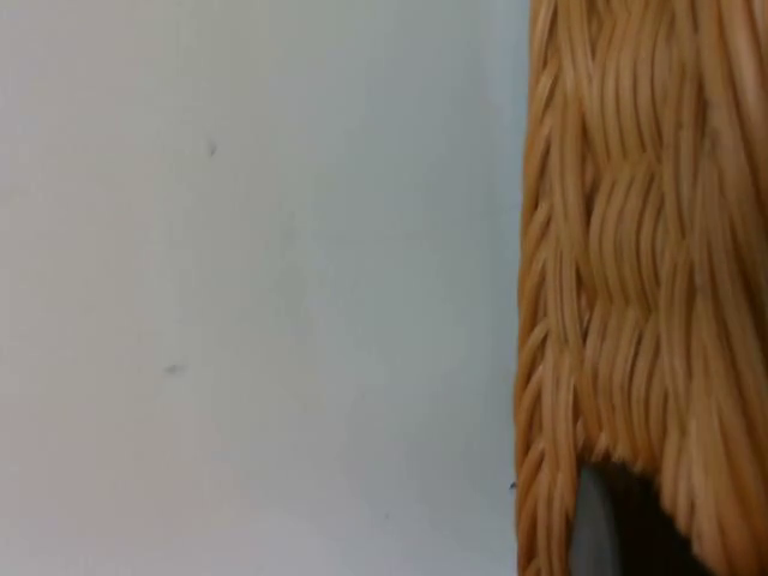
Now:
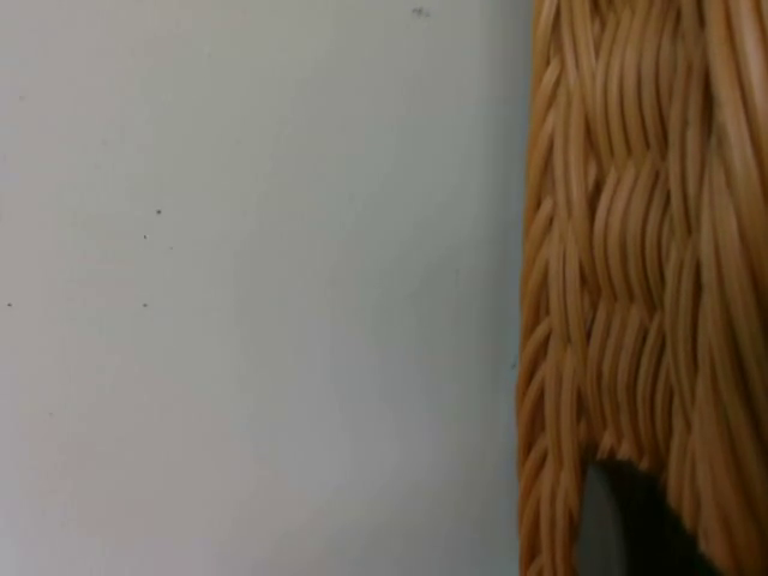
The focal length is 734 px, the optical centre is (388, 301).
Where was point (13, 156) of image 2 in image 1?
out of view
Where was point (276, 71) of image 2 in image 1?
[26, 464]
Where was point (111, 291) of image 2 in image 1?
out of view
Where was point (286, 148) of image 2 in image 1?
[46, 529]
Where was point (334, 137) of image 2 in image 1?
[100, 500]
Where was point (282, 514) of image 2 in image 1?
out of view
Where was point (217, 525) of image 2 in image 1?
out of view
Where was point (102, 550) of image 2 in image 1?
out of view
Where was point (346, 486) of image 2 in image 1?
out of view
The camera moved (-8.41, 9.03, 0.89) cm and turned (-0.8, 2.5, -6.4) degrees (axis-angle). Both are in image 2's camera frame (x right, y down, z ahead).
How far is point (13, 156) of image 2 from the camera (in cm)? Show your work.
Same point in image 1: out of view, so can't triangulate
Estimated depth ≈ 15.7 cm
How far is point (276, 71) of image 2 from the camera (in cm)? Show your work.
Same point in image 1: (26, 464)
Lens distortion: small
With the camera's turn undone = (26, 464) rotated by (0.8, -2.5, 6.4) degrees = (-29, 413)
Parallax in y = 413 - 71 = 342 px
Pixels from centre = 413 - 301 = 112 px
Depth = (focal length · move down - pixels from centre · move ahead) / parallax = (734 · 9.03 - 112 · 0.89) / 342 = (6628.02 - 99.68) / 342 = 6528.34 / 342 = 19.1 cm
